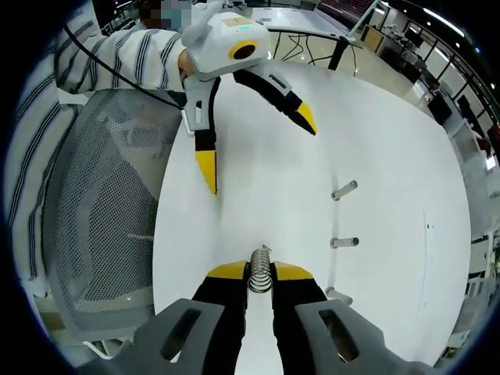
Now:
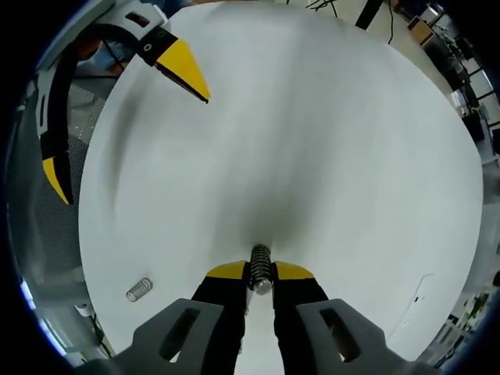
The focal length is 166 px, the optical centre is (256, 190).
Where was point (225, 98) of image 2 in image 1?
[290, 127]
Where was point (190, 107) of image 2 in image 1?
[272, 131]
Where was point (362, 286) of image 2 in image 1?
[388, 214]
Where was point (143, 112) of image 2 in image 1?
[235, 134]
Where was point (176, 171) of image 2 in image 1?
[277, 165]
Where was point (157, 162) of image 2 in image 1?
[261, 161]
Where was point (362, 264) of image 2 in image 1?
[382, 200]
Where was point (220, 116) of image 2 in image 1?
[292, 136]
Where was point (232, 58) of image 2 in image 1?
hidden
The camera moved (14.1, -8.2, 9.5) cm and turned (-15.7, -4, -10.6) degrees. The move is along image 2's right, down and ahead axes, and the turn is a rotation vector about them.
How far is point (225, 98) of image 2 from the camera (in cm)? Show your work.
In image 1: (290, 127)
Lens distortion: too large to triangulate
Depth ~ 14.6 cm
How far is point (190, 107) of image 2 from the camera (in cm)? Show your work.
In image 1: (272, 131)
Lens distortion: too large to triangulate
Depth ~ 14.6 cm
